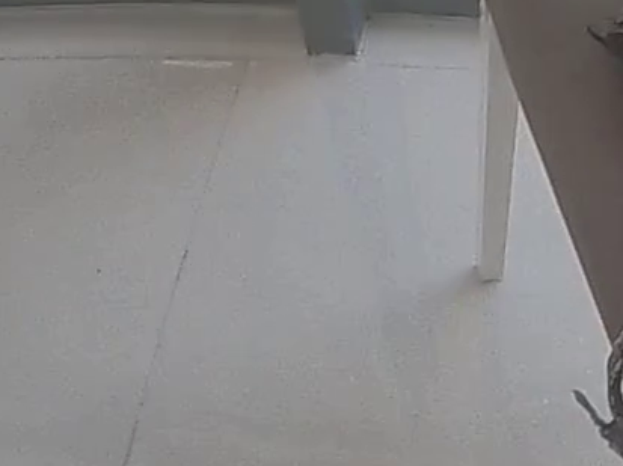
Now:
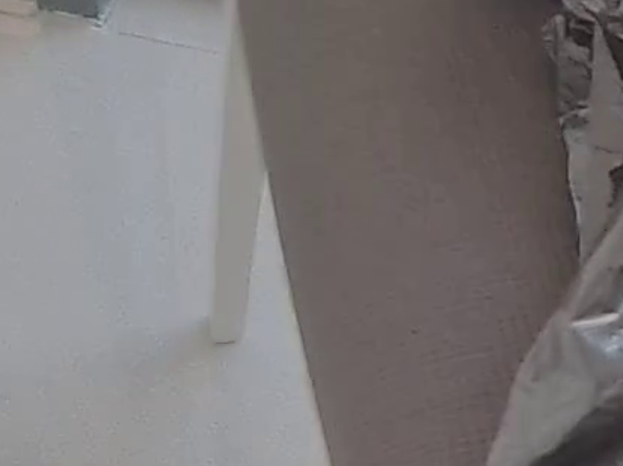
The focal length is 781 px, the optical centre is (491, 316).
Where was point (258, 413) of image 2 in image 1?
[518, 327]
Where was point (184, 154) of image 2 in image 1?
[439, 149]
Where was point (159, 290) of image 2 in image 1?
[437, 248]
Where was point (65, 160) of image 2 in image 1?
[353, 164]
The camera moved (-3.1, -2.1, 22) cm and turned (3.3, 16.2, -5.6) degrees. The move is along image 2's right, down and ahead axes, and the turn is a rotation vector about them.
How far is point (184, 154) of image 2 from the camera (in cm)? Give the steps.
In image 1: (439, 149)
Lens distortion: too large to triangulate
Estimated depth ≈ 62.6 cm
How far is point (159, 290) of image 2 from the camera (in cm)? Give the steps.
In image 1: (437, 248)
Lens distortion: too large to triangulate
Estimated depth ≈ 56.2 cm
